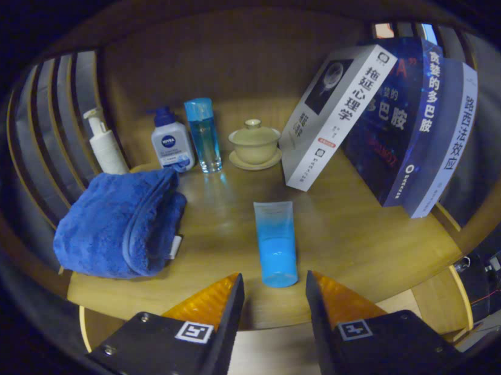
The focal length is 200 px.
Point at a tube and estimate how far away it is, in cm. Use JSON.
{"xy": [275, 242], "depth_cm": 16.7}
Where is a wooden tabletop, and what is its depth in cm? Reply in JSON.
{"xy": [357, 236], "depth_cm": 21.5}
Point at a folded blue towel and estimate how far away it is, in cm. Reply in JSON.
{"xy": [121, 224], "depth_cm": 15.1}
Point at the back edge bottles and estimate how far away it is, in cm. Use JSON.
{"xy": [172, 142], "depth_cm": 28.1}
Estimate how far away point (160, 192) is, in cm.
20.2
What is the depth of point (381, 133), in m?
0.225
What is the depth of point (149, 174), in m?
0.223
